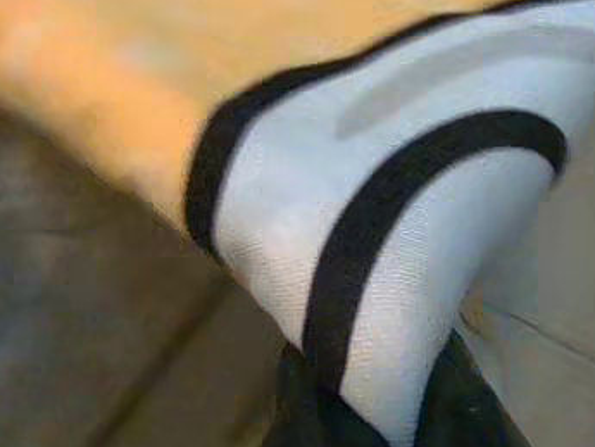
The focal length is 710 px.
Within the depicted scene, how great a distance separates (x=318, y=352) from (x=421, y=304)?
0.45 inches

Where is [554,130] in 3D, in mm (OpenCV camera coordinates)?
(34, -12, 92)

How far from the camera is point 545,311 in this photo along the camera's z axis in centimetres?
79.5

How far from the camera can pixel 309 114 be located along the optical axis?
0.094 metres

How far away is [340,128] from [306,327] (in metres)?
0.029

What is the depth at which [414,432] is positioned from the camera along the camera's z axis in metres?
0.066

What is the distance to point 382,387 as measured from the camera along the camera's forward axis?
6.6 centimetres

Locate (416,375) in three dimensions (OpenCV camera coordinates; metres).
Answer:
(0.012, 0.015, 0.067)

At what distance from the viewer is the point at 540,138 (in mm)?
89

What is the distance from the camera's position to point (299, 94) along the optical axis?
100 mm

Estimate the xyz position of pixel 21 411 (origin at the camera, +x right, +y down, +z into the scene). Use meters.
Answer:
(-0.117, 0.080, 0.298)

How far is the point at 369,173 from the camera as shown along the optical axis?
0.265 ft

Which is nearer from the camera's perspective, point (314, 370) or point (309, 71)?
point (314, 370)

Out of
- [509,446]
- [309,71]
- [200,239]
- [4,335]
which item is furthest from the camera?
[4,335]

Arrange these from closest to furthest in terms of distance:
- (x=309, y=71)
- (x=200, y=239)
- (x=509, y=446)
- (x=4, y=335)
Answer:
(x=509, y=446) → (x=200, y=239) → (x=309, y=71) → (x=4, y=335)

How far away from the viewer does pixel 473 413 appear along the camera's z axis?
64 mm

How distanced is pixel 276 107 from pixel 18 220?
0.181 meters

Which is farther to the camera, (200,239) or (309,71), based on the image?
(309,71)

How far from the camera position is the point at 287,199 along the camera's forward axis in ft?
0.261

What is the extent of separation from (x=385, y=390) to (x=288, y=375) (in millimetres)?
11

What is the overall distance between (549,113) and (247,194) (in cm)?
4.2

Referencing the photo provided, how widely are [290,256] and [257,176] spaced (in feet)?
0.043

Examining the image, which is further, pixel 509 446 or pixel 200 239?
pixel 200 239
